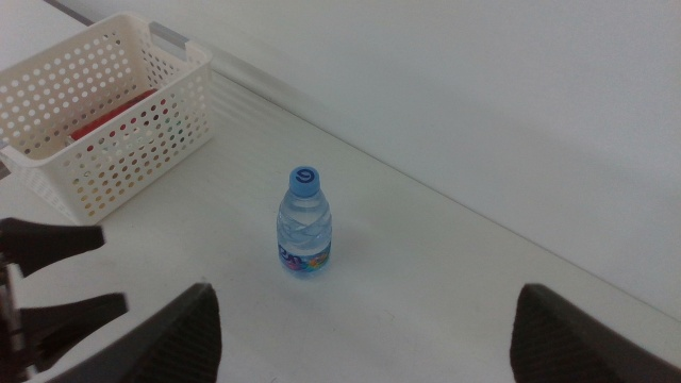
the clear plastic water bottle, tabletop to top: 17.3 centimeters.
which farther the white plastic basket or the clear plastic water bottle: The white plastic basket.
